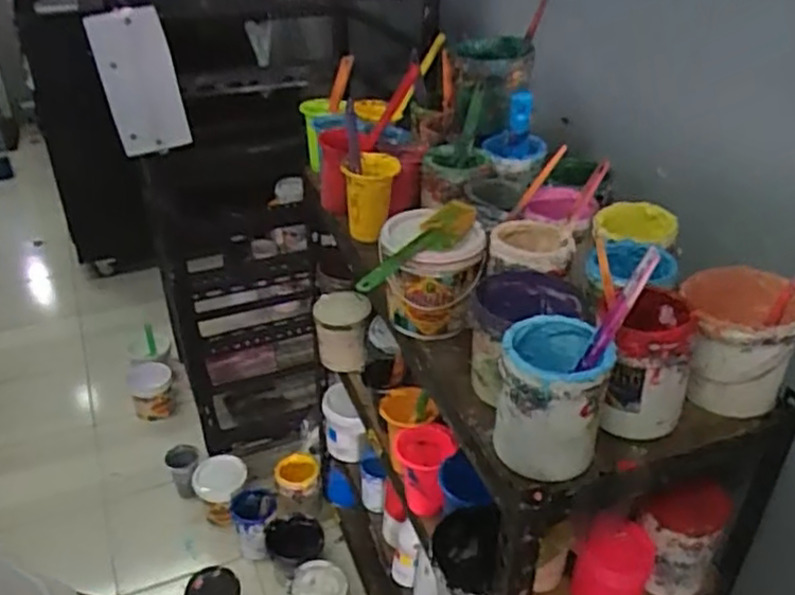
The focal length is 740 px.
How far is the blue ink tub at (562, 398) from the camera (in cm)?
71.4
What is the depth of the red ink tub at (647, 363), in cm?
76.3
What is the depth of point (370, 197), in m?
1.061
